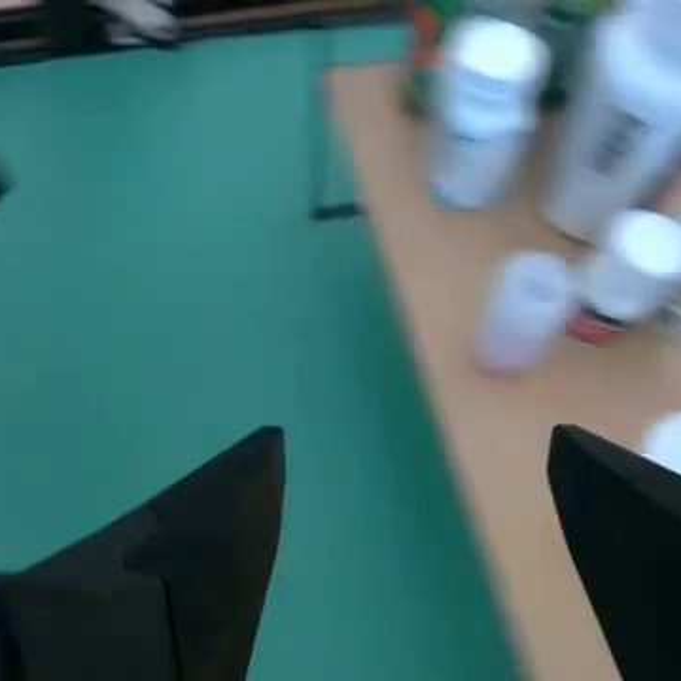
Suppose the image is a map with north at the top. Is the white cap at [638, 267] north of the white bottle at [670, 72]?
no
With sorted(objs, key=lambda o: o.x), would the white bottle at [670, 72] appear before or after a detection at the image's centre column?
after
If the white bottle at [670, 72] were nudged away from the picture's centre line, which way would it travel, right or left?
right
